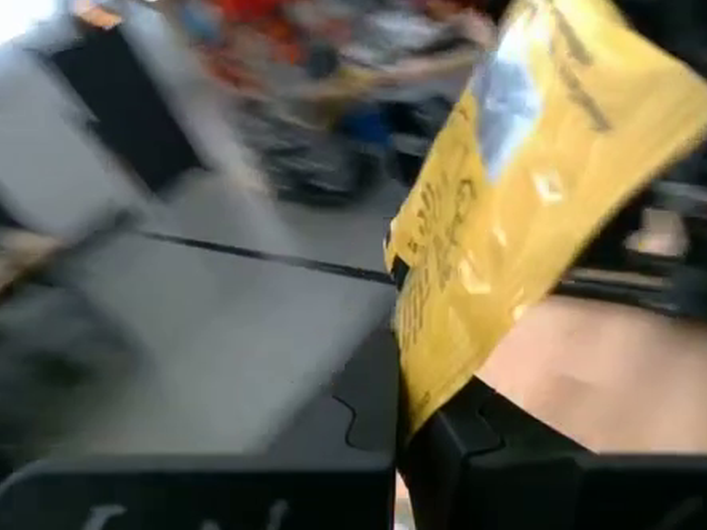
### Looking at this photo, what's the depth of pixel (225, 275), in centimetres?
321.8 cm

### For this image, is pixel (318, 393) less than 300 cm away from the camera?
yes

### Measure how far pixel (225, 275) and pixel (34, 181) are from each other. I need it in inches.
82.5 in

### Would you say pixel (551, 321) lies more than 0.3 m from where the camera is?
yes

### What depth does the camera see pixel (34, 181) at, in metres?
4.085 m

